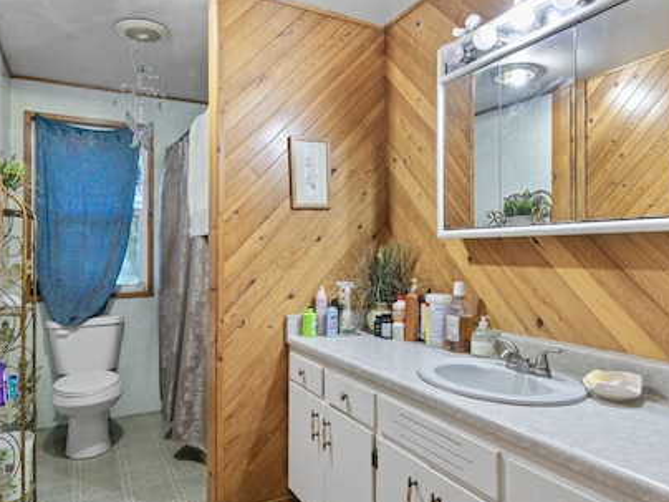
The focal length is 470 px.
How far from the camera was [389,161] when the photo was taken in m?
2.56

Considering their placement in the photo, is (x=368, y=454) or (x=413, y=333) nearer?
(x=368, y=454)

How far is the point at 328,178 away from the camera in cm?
242

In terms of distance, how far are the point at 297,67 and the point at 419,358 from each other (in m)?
1.55

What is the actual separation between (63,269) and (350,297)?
2105 millimetres

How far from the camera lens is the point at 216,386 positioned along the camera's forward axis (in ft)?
7.26

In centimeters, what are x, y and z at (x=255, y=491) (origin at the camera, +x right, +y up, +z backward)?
(-38, -118, -227)

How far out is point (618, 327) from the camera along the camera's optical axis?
4.83 ft

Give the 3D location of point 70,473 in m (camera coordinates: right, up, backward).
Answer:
(-1.50, -1.26, -2.67)

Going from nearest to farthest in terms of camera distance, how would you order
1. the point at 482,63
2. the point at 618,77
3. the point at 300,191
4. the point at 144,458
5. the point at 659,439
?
the point at 659,439, the point at 618,77, the point at 482,63, the point at 300,191, the point at 144,458

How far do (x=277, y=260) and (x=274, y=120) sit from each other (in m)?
0.70

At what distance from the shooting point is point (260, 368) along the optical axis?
90.0 inches

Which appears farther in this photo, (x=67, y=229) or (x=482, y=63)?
(x=67, y=229)

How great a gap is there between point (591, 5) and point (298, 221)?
148 centimetres

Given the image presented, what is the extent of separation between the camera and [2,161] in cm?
221

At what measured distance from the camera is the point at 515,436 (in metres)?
1.07

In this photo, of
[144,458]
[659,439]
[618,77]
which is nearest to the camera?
[659,439]

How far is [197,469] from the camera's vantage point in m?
2.71

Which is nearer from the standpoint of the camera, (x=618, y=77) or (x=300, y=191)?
(x=618, y=77)

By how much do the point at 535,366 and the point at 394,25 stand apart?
190 cm

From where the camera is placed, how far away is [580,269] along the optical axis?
1590 millimetres

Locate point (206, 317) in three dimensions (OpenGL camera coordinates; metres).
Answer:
(-0.73, -0.38, -2.67)

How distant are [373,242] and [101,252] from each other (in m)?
2.03
